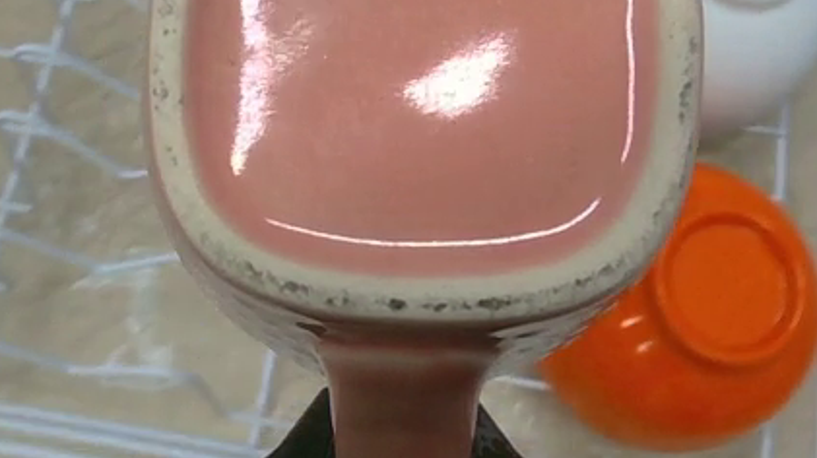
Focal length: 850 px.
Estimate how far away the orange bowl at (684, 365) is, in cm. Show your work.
True size ~ 9.4 cm
Opposite edges: (618, 440), (790, 222)
Size in pixels = sqrt((790 - 618)**2 + (440 - 222)**2) = 278 px
Depth = focal length * true size / size in pixels = 850 * 9.4 / 278 = 28.7 cm
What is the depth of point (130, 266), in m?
0.338
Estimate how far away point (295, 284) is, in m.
0.071
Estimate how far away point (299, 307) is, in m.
0.072
